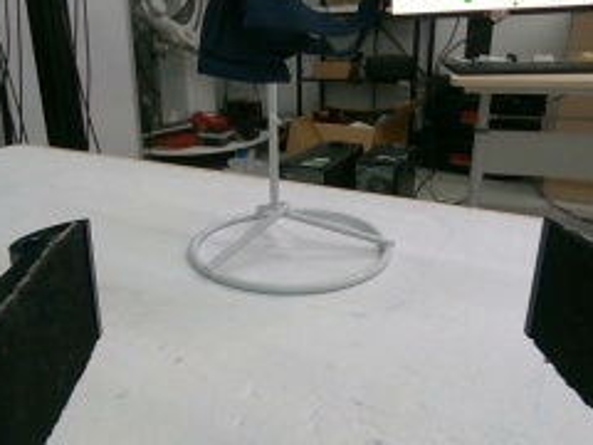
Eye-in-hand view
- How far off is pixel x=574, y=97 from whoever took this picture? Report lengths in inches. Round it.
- 90 inches
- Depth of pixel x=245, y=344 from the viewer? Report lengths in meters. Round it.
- 0.26 meters
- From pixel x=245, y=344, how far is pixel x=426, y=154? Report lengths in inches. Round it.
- 108 inches
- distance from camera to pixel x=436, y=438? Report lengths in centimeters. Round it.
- 20 centimeters
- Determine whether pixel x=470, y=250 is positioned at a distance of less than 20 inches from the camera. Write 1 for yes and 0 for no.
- 1
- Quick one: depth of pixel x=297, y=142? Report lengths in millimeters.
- 2667 millimeters
